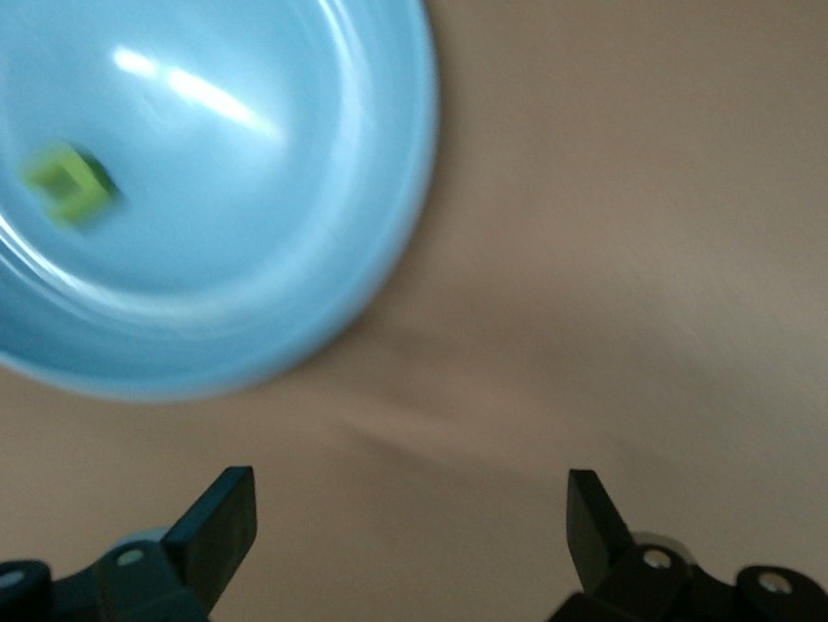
(1) alignment move for the blue plate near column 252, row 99?
a: right: 5.7 cm; down: 12.9 cm
b: left: 5.7 cm; down: 12.9 cm
c: left: 5.7 cm; up: 12.9 cm
d: right: 5.7 cm; up: 12.9 cm
Solution: c
(2) How far does the hand have to reach forward to get level with the blue plate?
a: 5.9 cm
b: 3.2 cm
c: 0.9 cm
d: 1.7 cm
Solution: b
